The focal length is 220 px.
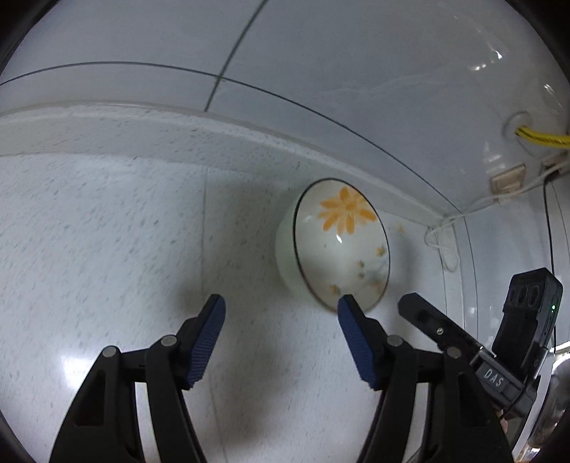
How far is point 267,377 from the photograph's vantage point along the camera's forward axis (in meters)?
0.183

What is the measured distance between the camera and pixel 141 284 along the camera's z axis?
0.492 ft

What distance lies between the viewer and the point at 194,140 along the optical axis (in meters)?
0.165

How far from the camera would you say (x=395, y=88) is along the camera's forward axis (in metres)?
0.123

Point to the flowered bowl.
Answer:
(338, 246)

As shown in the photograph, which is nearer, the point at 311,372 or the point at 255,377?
the point at 255,377

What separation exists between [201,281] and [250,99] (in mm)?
154

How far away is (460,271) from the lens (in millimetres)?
444

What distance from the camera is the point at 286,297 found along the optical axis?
8.58 inches

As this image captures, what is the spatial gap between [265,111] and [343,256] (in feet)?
0.574

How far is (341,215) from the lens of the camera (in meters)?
0.234

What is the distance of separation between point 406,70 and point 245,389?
300mm

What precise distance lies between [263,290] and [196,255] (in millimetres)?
72

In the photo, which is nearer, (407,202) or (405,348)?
(405,348)

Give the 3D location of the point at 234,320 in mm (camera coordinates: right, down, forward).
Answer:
(-43, 73, 185)

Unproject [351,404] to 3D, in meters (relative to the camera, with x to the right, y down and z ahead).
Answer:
(0.094, 0.225, 0.224)

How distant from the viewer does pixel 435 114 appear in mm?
142

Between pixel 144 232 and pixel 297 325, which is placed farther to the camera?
pixel 297 325
